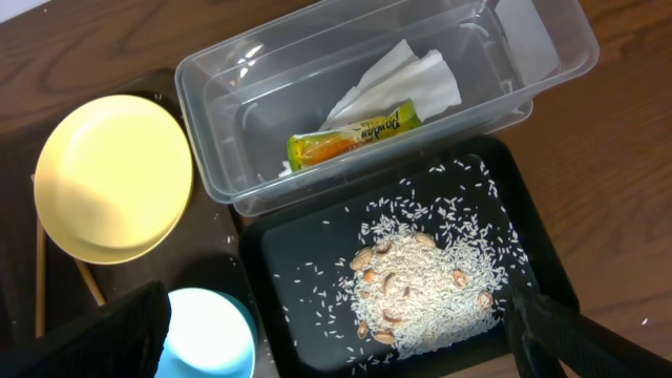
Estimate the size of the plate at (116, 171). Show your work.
Physical span ≈ 18.9 cm
Edges: (53, 239), (174, 118)
Span in the image = √((174 - 53)² + (239 - 118)²) = 171 px
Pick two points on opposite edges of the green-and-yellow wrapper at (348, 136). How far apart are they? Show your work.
Physical span ≈ 13.1 cm
Edges: (289, 155), (416, 115)
Span in the image = √((416 - 289)² + (155 - 115)²) = 133 px
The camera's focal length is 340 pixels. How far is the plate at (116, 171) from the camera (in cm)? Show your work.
Depth = focal length · physical span / span in the image = 340 · 18.9 / 171 = 37.6 cm
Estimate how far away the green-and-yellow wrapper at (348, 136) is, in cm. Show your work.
Depth = focal length · physical span / span in the image = 340 · 13.1 / 133 = 33.5 cm
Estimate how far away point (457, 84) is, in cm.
35.9
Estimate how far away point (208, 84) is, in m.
0.31
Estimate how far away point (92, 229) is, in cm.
38.4
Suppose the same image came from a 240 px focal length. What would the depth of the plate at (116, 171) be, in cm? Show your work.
Depth = focal length · physical span / span in the image = 240 · 18.9 / 171 = 26.5 cm
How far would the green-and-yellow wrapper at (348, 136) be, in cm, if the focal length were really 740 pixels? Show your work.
Depth = focal length · physical span / span in the image = 740 · 13.1 / 133 = 72.9 cm
